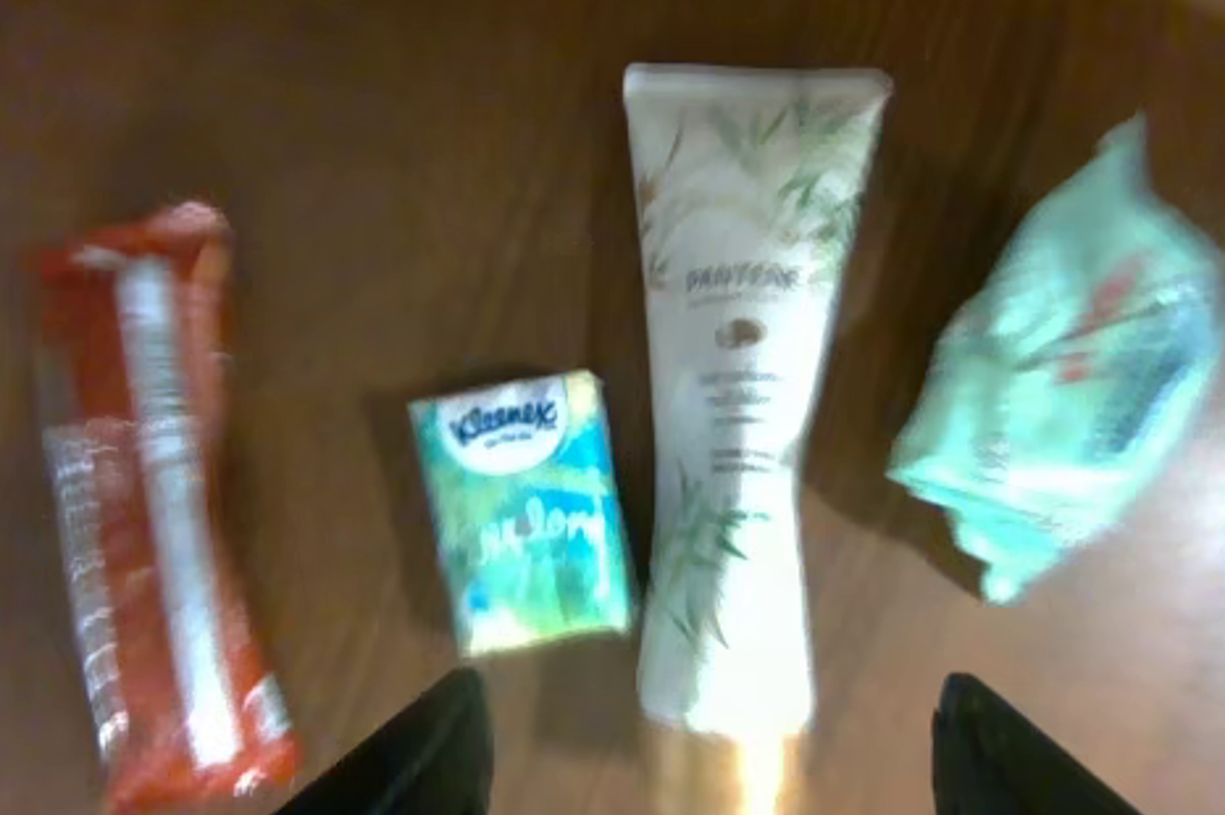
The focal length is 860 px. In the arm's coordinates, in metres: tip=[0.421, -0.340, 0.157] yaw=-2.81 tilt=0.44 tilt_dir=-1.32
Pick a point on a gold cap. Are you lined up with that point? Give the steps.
Gold cap: at (724, 779)
Where the gripper would land: (691, 545)
Error right in the picture ~ 0.008 m
Error up in the picture ~ -0.056 m
Picture right, in the arm's axes = (cos(yaw), sin(yaw)) = (cos(-2.81), sin(-2.81)) = (-0.946, -0.326)
Picture up, in the arm's axes = (-sin(yaw), cos(yaw)) = (0.326, -0.946)
Move = error right * picture right + error up * picture up = 0.008 * (-0.946, -0.326) + (-0.056) * (0.326, -0.946) = (-0.026, 0.050) m
New position = tip + move = (0.421, -0.340) + (-0.026, 0.050) = (0.395, -0.290) m
Distance to move = sqrt((-0.026)**2 + 0.050**2) = 0.056 m
Lined up (within 0.02 m)? 0.056 >= 0.02, so no
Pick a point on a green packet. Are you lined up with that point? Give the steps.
Green packet: at (513, 437)
Where the gripper would land: (691, 545)
Error right in the picture ~ -0.046 m
Error up in the picture ~ 0.026 m
Picture right, in the arm's axes = (cos(yaw), sin(yaw)) = (cos(-2.81), sin(-2.81)) = (-0.946, -0.326)
Picture up, in the arm's axes = (-sin(yaw), cos(yaw)) = (0.326, -0.946)
Move = error right * picture right + error up * picture up = -0.046 * (-0.946, -0.326) + 0.026 * (0.326, -0.946) = (0.052, -0.010) m
New position = tip + move = (0.421, -0.340) + (0.052, -0.010) = (0.473, -0.350) m
Distance to move = sqrt(0.052**2 + (-0.010)**2) = 0.053 m
Lined up (within 0.02 m)? 0.053 >= 0.02, so no
